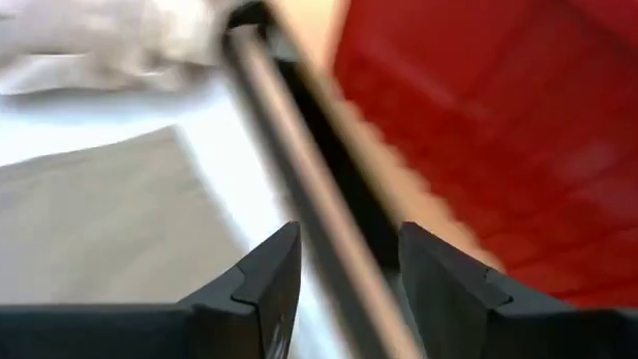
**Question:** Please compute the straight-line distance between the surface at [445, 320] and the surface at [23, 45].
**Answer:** It's about 377 mm.

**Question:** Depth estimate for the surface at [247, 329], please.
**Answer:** Estimated at 53 mm.

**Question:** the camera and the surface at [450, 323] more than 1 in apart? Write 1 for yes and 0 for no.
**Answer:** 1

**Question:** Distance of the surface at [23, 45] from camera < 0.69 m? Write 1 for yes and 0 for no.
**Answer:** 1

